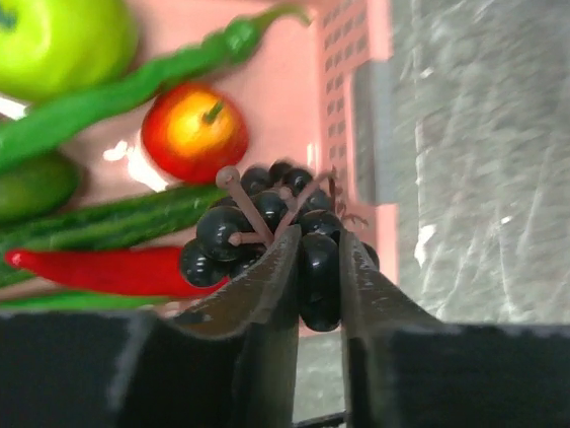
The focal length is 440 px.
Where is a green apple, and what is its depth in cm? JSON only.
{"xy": [34, 17], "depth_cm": 18.8}
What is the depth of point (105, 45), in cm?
21.0
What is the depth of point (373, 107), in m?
0.241
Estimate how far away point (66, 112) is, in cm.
19.9
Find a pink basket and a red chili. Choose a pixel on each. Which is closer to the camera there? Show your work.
Pink basket: at (309, 90), depth ≈ 30.5 cm
Red chili: at (133, 271), depth ≈ 22.9 cm
Comparison: 22.9 < 30.5
Answer: red chili
